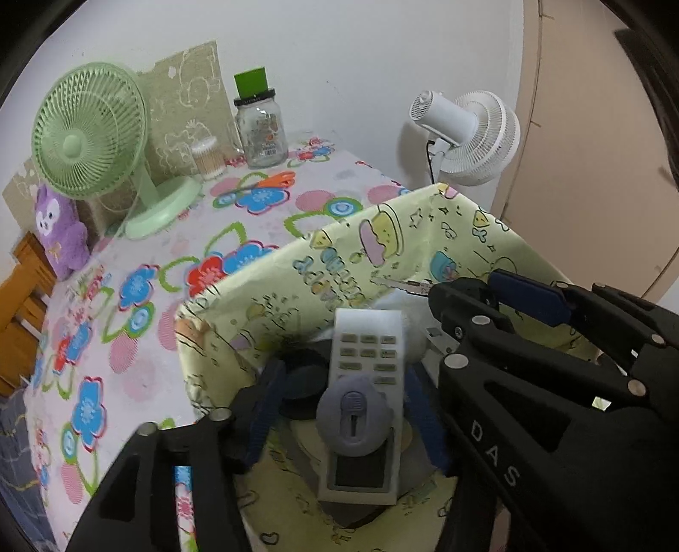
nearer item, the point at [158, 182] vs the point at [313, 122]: point at [158, 182]
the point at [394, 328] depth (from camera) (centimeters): 15.6
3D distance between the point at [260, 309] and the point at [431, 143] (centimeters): 62.0
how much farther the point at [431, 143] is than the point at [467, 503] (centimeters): 53.6
